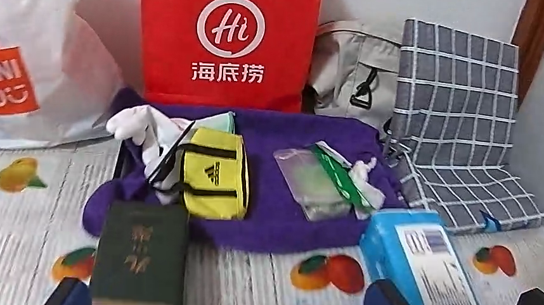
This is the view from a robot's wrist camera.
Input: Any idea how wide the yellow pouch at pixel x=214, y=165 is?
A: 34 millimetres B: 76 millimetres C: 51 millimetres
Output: B
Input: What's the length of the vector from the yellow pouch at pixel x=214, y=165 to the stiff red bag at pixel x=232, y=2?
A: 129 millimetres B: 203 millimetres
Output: B
